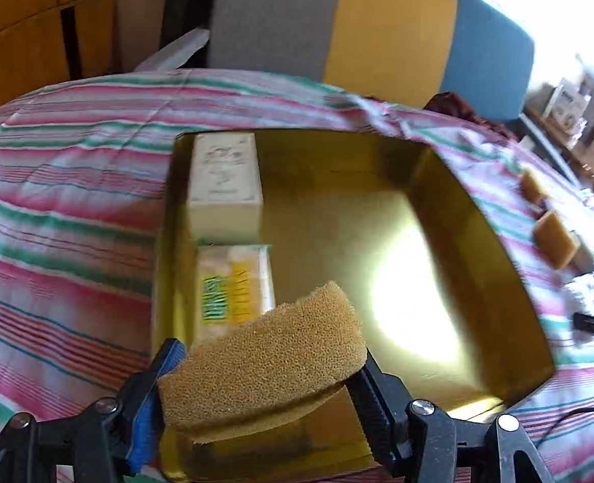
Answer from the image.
- Give an estimate of the distance between the cream carton at (225, 179) and the point at (381, 448).
[1] 10.3 centimeters
[2] 20.0 centimeters
- [2] 20.0 centimeters
- In this picture, how far from the camera is the yellow-and-white packet at (237, 291)?
[1] 5.7 centimeters
[2] 19.5 centimeters
[3] 36.2 centimeters
[4] 10.5 centimeters
- [2] 19.5 centimeters
- Pick the nearer of the gold-lined box at (367, 230) and the multicoloured chair at (367, 17).
[1] the gold-lined box
[2] the multicoloured chair
- [1] the gold-lined box
- What's farther from the viewpoint: the yellow sponge at (265, 368) or the cream carton at (225, 179)?
[1] the cream carton
[2] the yellow sponge
- [1] the cream carton
- Which of the point at (381, 448) and the point at (28, 297) is at the greater distance from the camera?
[1] the point at (28, 297)
[2] the point at (381, 448)
- [1] the point at (28, 297)
